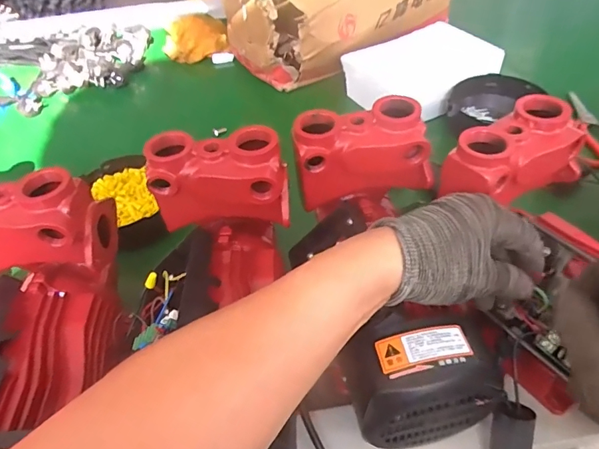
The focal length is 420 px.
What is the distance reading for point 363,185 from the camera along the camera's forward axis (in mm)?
400

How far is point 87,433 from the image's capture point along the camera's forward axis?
228 millimetres

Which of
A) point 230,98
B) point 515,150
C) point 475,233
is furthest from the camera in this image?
point 230,98

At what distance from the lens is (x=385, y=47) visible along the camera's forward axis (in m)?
0.706

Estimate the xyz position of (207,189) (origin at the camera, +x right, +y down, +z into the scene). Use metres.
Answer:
(-0.080, -0.030, 0.369)

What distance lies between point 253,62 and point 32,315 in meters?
0.576

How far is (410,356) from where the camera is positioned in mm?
307

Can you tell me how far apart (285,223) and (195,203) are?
0.277 feet

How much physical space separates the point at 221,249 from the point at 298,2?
16.49 inches

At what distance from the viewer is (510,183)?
35.3 cm

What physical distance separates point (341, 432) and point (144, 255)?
0.325 metres

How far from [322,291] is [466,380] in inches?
5.54

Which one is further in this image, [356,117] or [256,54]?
[256,54]

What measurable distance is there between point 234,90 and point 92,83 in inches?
10.97

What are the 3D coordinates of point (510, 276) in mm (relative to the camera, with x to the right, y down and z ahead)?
(159, 39, 319)

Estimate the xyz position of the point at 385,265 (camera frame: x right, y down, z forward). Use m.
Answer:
(0.055, 0.026, 0.272)

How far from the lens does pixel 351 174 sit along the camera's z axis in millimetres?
386

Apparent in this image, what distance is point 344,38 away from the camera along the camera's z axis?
689mm

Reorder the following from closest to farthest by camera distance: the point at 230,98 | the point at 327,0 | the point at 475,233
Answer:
the point at 475,233
the point at 327,0
the point at 230,98

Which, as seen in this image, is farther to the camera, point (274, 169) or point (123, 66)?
point (123, 66)

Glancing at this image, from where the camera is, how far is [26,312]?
354mm

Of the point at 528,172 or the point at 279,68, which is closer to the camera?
the point at 528,172

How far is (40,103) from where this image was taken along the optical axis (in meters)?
0.782
